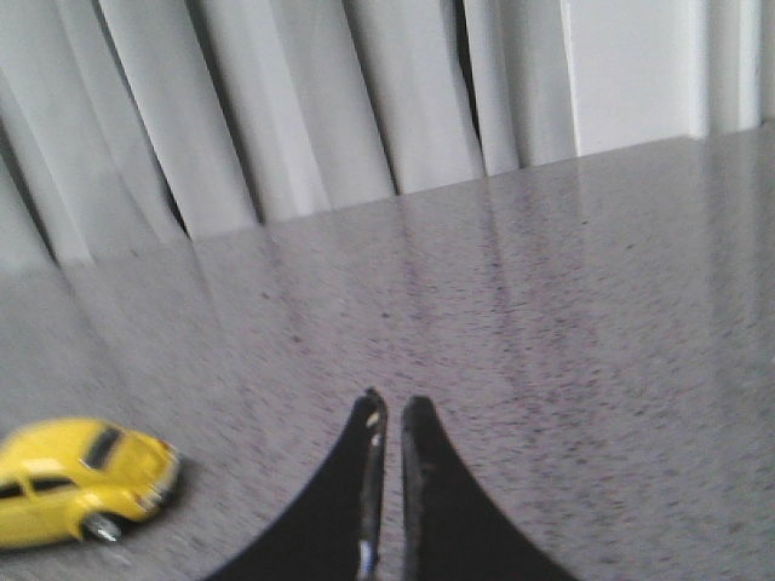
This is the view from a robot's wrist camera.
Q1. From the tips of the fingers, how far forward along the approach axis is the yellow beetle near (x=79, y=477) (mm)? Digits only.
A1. 108

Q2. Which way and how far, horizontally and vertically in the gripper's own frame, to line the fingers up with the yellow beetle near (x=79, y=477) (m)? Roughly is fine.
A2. 0.13 left, 0.09 down

